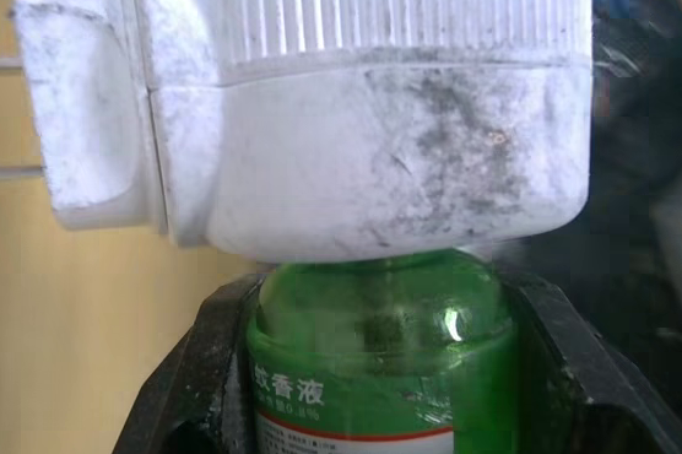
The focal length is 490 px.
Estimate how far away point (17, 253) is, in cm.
20.4
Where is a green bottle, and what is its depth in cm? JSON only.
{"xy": [385, 358], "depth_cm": 6.2}
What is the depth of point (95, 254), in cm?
22.3
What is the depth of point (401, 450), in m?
0.062
